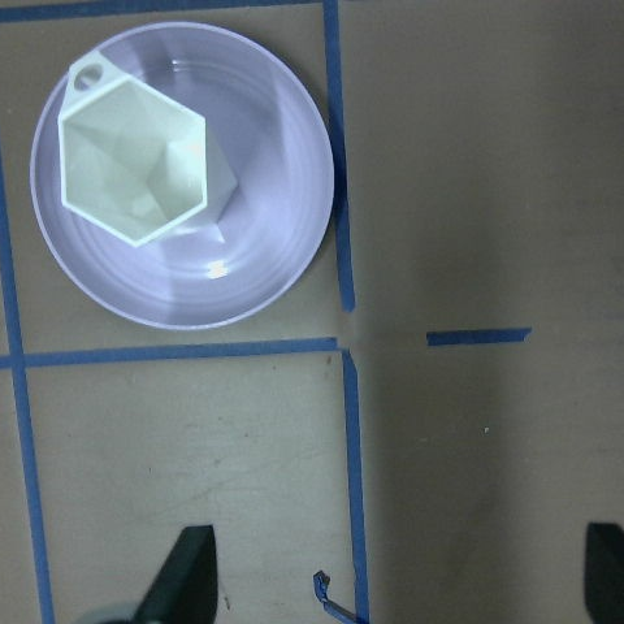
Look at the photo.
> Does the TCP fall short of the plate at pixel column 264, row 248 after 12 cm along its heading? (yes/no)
Yes.
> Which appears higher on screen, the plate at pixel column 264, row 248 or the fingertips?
The plate at pixel column 264, row 248.
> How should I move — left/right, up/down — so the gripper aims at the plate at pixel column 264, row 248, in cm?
7.6 cm to the left, 7.5 cm up.
